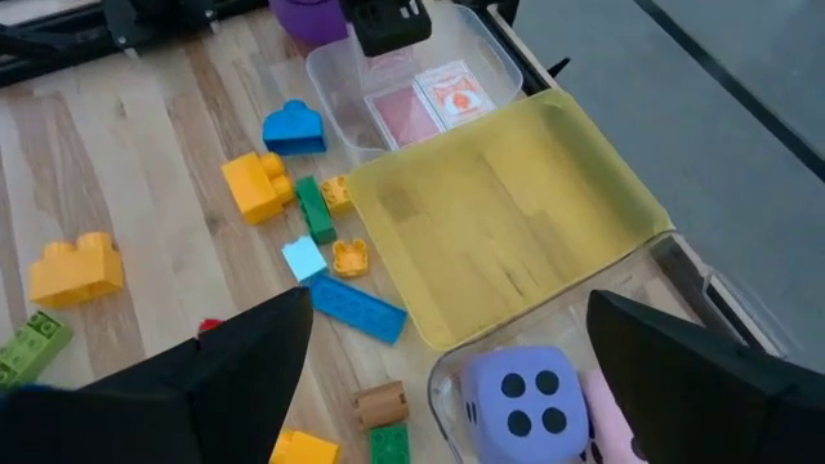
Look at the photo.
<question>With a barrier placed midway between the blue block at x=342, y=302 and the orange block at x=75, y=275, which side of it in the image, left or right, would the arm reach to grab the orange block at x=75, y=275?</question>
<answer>Left</answer>
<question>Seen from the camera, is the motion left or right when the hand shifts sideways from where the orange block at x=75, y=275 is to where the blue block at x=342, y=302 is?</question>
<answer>Right</answer>
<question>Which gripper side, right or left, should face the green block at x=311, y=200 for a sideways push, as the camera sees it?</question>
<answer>Left</answer>
